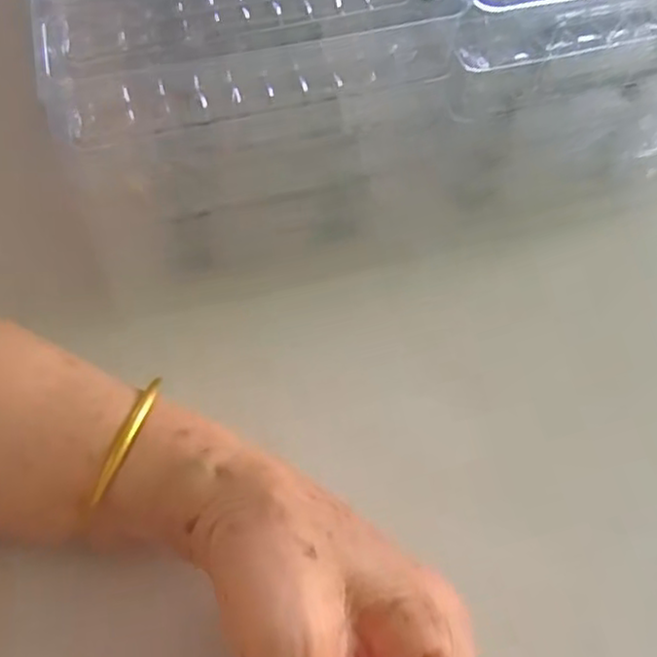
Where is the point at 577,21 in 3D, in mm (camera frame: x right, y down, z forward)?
(110, -136, 307)

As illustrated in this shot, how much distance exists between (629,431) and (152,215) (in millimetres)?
242

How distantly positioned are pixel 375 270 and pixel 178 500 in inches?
6.65

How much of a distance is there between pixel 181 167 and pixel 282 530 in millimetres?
157

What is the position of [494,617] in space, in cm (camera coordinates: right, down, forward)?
(6.7, 11.6, 32.6)

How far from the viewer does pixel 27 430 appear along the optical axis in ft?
0.912

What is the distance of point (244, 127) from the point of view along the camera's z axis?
28.8cm

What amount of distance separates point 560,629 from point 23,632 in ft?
0.715

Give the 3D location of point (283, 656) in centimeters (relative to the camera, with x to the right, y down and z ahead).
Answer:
(-1.3, 8.8, 21.5)

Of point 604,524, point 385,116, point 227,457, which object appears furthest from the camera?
point 604,524

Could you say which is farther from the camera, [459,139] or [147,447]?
[459,139]

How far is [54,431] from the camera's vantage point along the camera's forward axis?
27.6cm

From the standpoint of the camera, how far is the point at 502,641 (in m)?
0.321

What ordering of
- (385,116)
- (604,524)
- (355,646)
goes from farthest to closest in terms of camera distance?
(604,524) → (385,116) → (355,646)

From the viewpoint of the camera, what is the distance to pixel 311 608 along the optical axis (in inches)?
8.79

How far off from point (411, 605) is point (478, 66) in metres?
0.204

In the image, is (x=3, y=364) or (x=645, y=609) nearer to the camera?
(x=3, y=364)

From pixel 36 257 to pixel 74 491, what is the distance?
0.321 m

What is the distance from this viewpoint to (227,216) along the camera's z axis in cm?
33.5

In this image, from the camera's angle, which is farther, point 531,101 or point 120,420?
point 531,101

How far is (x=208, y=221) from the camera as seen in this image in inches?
13.23

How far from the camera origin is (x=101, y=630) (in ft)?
1.018

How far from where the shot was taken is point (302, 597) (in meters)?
0.224
